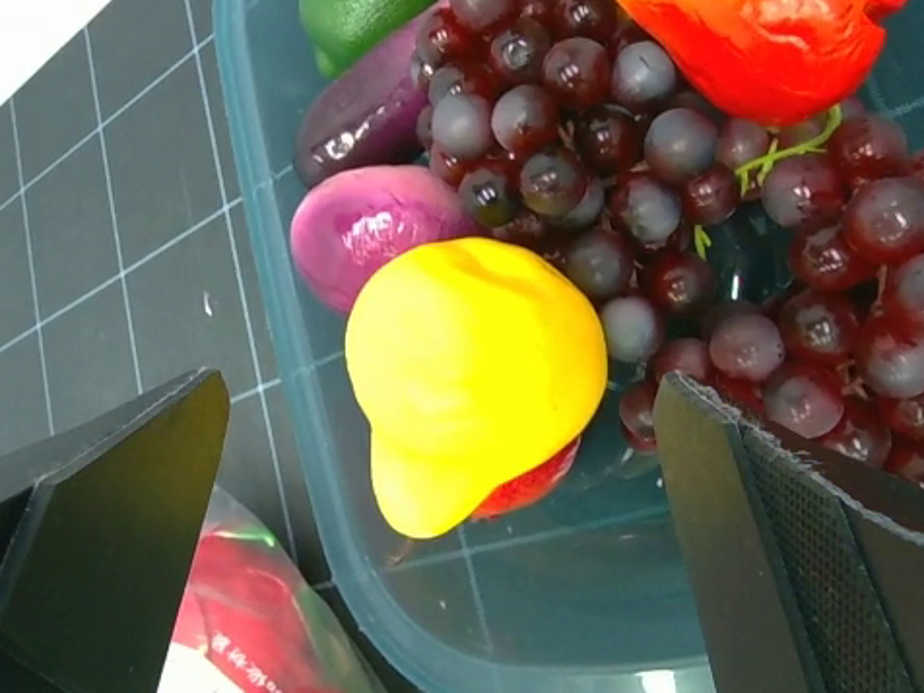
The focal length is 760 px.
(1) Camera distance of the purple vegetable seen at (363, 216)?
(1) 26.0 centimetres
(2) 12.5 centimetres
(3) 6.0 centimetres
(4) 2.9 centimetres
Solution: (1) 26.0 centimetres
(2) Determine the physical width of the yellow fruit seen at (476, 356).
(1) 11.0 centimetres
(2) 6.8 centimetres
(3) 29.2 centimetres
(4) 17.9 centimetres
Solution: (2) 6.8 centimetres
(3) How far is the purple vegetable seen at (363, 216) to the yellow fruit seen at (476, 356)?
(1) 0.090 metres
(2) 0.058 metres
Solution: (1) 0.090 metres
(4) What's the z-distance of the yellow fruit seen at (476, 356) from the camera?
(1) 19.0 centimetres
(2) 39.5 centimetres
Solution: (1) 19.0 centimetres
